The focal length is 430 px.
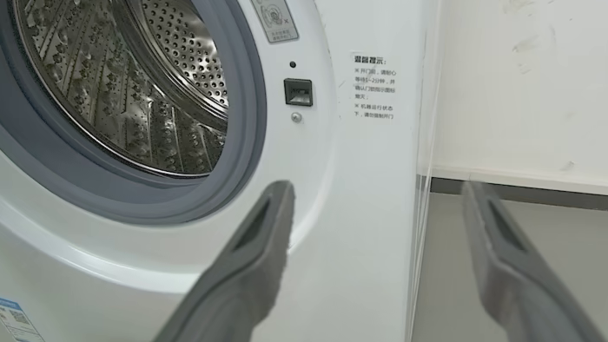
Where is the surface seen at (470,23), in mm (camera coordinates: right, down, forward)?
(326, -293, 803)

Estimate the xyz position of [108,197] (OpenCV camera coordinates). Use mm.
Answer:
(-214, 29, 508)

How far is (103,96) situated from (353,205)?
44.3cm

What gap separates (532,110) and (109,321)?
0.838 m

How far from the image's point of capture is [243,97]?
1.204 feet

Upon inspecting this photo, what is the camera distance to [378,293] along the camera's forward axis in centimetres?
41.8

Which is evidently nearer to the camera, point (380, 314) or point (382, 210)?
point (382, 210)

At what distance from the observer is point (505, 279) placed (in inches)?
3.15

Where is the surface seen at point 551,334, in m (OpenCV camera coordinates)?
(0.042, 0.028, 0.067)

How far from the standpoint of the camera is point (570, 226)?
34.34 inches

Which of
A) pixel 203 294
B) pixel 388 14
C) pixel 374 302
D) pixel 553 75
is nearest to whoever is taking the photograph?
pixel 203 294

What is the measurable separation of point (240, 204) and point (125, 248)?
0.183m

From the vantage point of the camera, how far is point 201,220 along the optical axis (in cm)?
47.3

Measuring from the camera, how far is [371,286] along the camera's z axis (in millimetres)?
415

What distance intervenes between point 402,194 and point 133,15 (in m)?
0.610

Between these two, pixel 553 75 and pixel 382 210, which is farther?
pixel 553 75

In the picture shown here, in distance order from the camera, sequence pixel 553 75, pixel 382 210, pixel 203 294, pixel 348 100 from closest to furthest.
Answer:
pixel 203 294
pixel 348 100
pixel 382 210
pixel 553 75

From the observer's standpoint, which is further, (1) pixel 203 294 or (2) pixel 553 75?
(2) pixel 553 75

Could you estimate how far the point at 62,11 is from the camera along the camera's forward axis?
604 mm

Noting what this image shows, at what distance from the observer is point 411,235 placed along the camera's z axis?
1.209 feet

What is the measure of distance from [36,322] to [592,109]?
104.3cm

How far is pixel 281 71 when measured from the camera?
1.137 ft

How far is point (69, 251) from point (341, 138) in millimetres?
403
